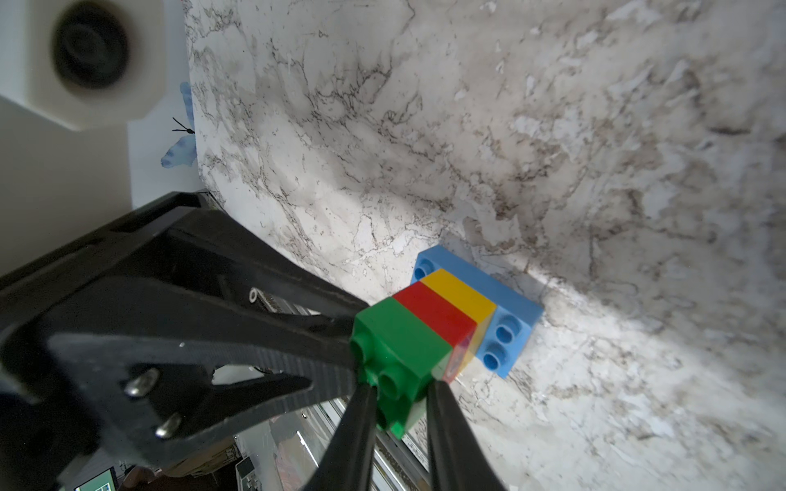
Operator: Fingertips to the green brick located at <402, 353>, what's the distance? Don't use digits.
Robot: two centimetres
